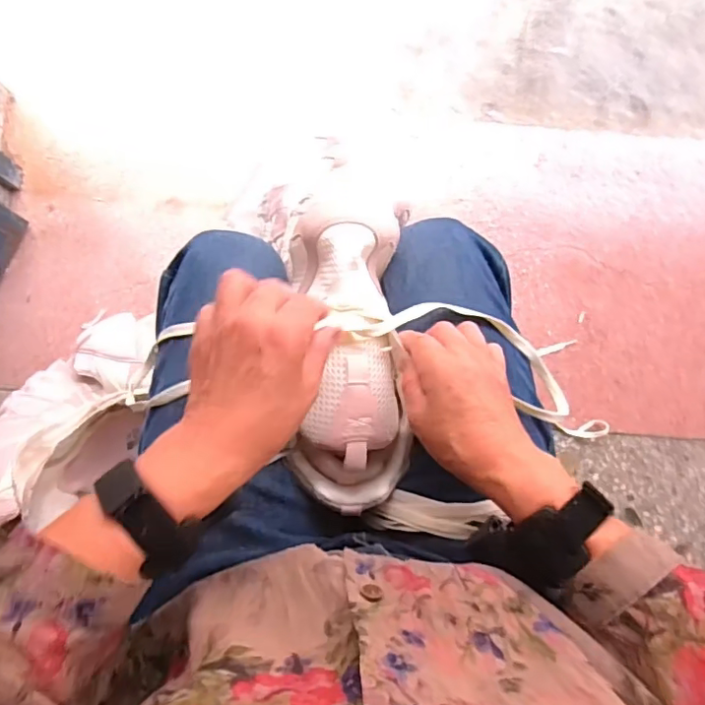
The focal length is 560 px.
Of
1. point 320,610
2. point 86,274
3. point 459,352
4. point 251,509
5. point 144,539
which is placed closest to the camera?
point 144,539

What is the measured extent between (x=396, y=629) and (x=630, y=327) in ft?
2.603

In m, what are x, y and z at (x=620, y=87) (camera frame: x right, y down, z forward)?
(0.467, -0.462, 0.978)

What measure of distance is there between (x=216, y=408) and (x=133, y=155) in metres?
0.762

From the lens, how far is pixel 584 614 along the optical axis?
0.299 m

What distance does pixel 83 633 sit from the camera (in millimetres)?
254

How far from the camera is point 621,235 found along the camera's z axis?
3.074ft

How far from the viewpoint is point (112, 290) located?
34.49 inches

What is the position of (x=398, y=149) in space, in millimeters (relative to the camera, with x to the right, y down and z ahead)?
(74, -327, 905)

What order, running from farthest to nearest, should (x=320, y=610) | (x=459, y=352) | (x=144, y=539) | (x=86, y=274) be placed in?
(x=86, y=274), (x=459, y=352), (x=320, y=610), (x=144, y=539)

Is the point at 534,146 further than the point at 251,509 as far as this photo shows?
Yes

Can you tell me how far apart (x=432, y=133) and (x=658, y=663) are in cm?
85.0

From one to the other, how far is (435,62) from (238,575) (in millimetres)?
918

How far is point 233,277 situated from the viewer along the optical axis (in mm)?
340

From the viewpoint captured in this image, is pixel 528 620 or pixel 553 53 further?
pixel 553 53

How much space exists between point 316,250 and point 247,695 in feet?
0.972

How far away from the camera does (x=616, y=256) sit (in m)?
0.929

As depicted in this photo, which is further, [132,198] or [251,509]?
[132,198]

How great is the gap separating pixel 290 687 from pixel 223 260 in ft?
0.971

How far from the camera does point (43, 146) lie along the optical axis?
0.935 metres

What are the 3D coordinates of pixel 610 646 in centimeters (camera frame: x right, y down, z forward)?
(13.4, 15.2, 29.0)

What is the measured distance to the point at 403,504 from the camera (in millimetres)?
430

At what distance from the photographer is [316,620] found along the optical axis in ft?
0.954
